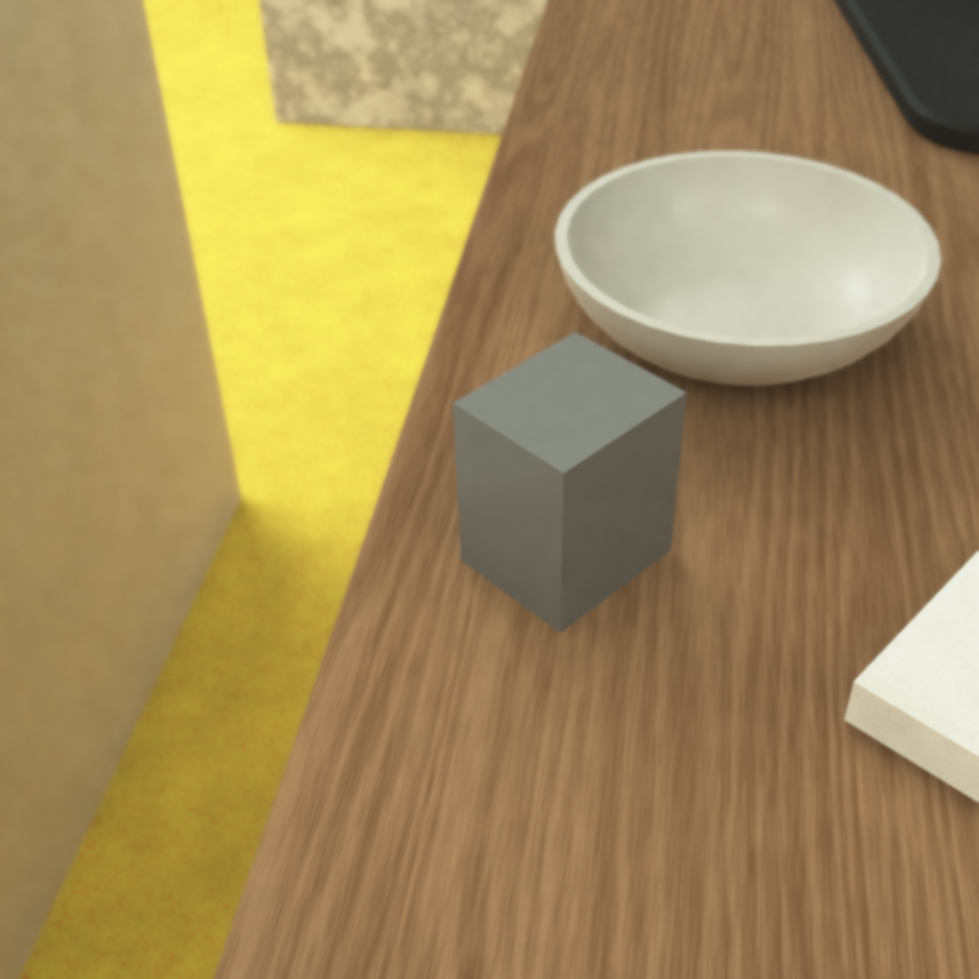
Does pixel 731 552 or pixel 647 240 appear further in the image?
pixel 647 240

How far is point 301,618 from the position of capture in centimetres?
113.8

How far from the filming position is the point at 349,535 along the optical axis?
1.218m

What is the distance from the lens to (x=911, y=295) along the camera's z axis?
0.307 m

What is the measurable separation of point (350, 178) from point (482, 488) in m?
1.566

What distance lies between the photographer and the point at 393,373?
4.636 ft

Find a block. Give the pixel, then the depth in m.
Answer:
[567, 477], 0.239 m

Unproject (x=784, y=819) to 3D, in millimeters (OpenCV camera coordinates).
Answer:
(53, 59, 231)

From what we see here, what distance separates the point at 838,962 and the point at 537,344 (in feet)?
0.601

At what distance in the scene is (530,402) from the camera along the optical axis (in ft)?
0.833

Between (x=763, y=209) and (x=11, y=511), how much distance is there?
0.601 meters

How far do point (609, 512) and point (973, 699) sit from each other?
7.5 centimetres

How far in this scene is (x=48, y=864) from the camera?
0.917 m

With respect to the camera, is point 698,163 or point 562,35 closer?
point 698,163

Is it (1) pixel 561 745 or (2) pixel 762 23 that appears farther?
(2) pixel 762 23

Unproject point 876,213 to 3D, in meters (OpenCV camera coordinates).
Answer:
(0.104, -0.074, 0.347)

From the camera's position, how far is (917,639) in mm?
242

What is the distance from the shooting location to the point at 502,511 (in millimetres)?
260
